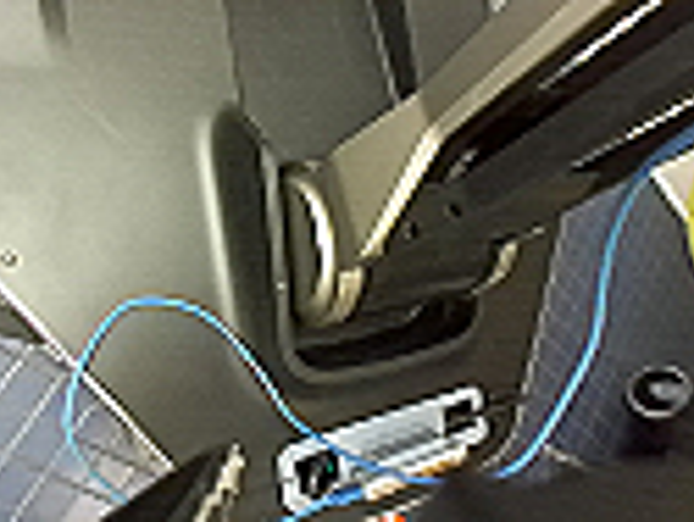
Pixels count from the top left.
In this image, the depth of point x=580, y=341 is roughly 1.169 m.
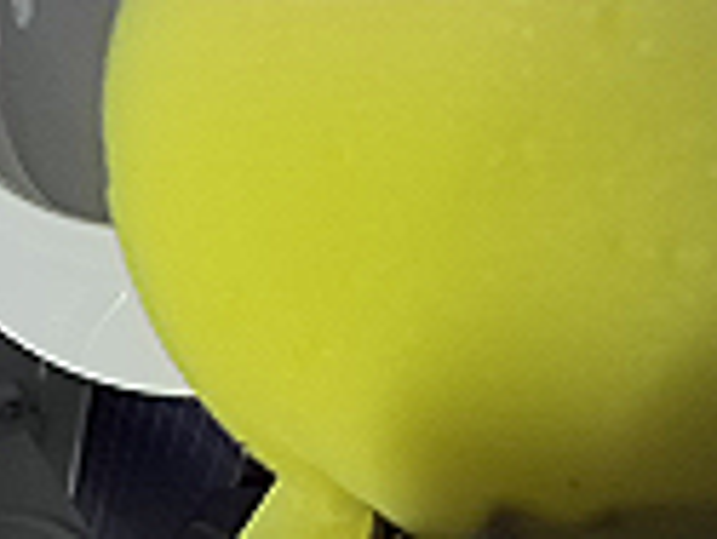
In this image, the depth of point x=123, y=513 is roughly 1.090 m.
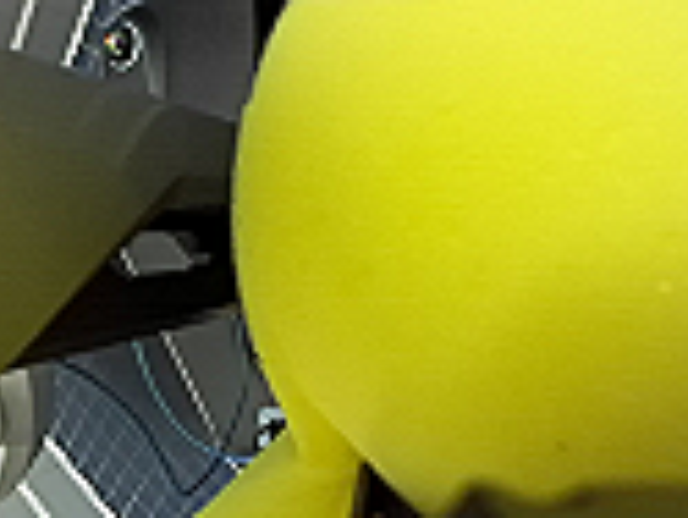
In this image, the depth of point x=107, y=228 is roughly 0.122 m.
